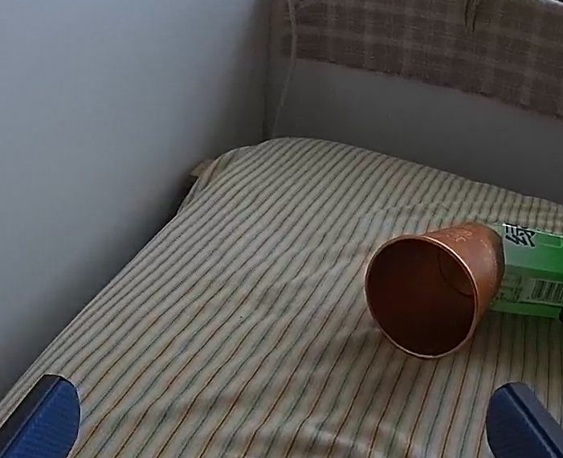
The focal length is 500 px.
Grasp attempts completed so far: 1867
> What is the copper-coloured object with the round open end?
It is a cup lying on its side.
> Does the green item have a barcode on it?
Yes, it does.
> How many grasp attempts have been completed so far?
So far, 1867 grasp attempts have been completed.
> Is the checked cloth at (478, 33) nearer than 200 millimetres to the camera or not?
no
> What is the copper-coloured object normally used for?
Holding drinks
